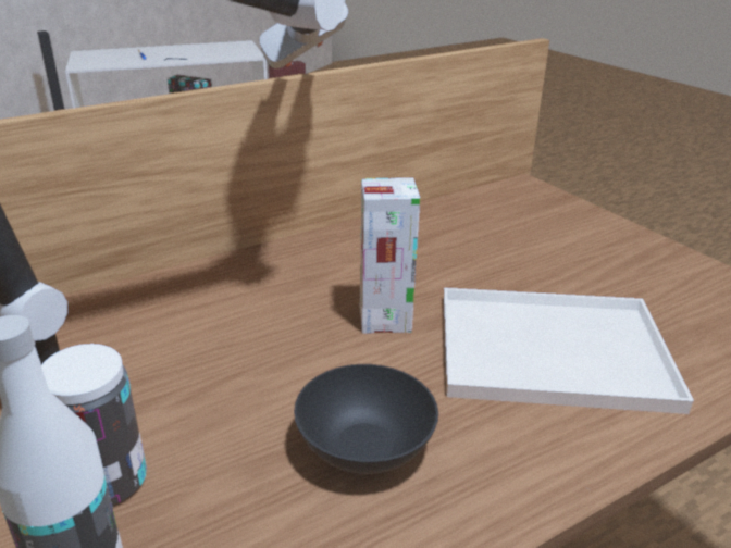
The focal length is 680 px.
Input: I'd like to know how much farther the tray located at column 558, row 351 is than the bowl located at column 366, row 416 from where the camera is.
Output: 12.4 centimetres
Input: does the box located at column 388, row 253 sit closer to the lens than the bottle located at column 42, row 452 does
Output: no
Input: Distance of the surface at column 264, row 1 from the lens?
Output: 72.3 centimetres
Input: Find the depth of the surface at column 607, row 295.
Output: 107.1 centimetres
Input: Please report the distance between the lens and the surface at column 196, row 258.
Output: 114.3 centimetres
